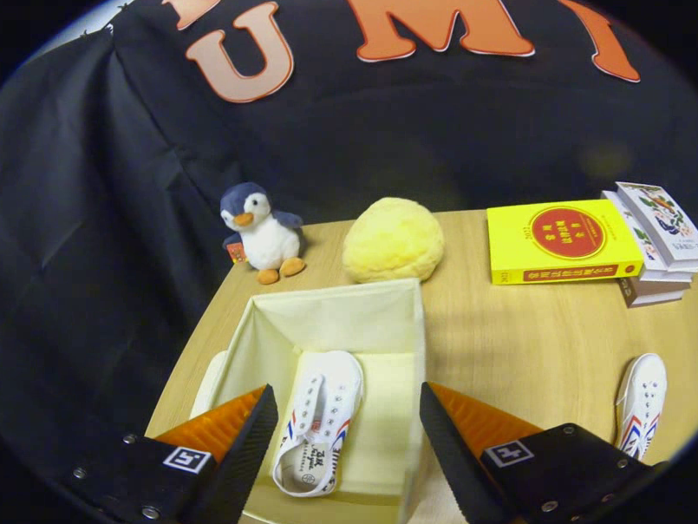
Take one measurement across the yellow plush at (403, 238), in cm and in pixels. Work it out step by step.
Real size ≈ 15.4 cm
Edges: (344, 240), (443, 237)
Apparent size = √((443 − 344)² + (240 − 237)²) = 99 px
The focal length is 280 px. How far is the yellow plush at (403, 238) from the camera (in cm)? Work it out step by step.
Depth = focal length × real size ÷ apparent size = 280 × 15.4 ÷ 99 = 43.6 cm
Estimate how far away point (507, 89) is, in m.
0.374
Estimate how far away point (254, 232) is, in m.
0.509
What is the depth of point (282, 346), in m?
0.346
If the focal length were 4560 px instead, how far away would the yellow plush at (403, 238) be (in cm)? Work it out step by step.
Depth = focal length × real size ÷ apparent size = 4560 × 15.4 ÷ 99 = 709.3 cm
